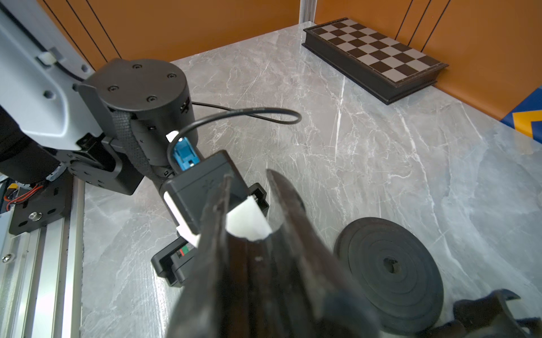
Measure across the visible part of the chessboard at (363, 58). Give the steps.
True size: about 31.7 cm
Edges: (306, 31), (423, 86)
Size in the image = sqrt((423 - 306)^2 + (86 - 31)^2) = 129 px
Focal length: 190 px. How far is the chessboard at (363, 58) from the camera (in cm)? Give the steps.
Distance from the camera = focal length * true size / size in the image = 190 * 31.7 / 129 = 46.7 cm
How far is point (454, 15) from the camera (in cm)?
37.9
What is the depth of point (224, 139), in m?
0.357
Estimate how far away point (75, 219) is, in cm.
27.8
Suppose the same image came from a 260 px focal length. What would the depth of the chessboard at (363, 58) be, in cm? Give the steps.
Distance from the camera = focal length * true size / size in the image = 260 * 31.7 / 129 = 63.9 cm
